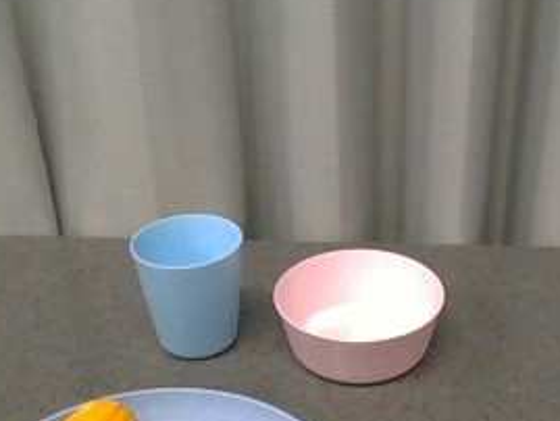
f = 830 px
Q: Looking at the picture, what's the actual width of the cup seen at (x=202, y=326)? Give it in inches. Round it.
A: 3 in wide.
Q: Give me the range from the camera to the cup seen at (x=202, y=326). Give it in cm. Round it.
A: Somewhere near 58 cm.
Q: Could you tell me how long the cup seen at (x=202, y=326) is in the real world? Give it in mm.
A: Roughly 104 mm at its longest.
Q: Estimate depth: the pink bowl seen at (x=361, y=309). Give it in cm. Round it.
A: It's 64 cm away.
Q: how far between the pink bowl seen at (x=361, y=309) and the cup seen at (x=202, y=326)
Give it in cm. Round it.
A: Looks like 13 cm.
